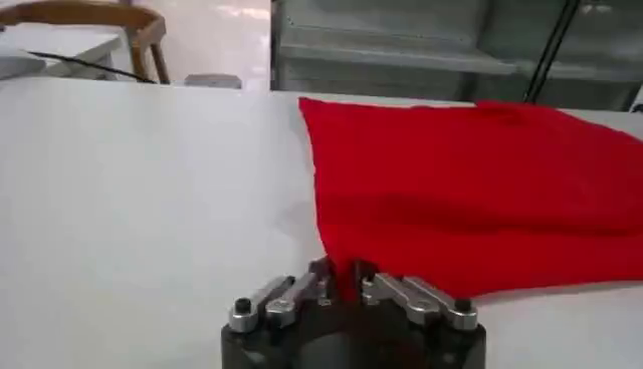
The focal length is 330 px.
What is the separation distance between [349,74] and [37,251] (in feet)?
4.87

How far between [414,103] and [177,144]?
37.9cm

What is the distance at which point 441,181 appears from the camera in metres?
0.33

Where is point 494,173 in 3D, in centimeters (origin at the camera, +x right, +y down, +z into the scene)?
(18.6, -1.6, 35.7)

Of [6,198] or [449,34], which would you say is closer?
[6,198]

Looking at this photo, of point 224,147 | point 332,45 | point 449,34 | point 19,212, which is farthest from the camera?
point 449,34

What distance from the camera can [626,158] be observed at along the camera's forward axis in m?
0.42

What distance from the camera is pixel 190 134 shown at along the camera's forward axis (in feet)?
1.25

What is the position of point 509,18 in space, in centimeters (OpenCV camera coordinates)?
(78.4, -71.3, 137.6)

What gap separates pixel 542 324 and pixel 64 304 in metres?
0.29

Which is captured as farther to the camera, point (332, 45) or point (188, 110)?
point (332, 45)

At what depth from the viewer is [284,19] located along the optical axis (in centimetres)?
143.0

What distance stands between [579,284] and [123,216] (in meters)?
0.34

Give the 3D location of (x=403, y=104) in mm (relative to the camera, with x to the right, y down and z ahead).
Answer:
(132, -138, 543)

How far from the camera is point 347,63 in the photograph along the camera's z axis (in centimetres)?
152.0

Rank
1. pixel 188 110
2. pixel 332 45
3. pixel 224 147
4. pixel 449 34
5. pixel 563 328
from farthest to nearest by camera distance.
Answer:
pixel 449 34 > pixel 332 45 > pixel 188 110 > pixel 224 147 > pixel 563 328

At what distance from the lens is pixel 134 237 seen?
237 millimetres

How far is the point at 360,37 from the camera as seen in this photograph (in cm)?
138.6

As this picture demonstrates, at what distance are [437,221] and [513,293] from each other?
0.08m

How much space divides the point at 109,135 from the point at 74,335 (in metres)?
0.25

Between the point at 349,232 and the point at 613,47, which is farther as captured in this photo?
the point at 613,47

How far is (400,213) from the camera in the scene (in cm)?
28.3

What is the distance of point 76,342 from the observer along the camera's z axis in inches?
6.71
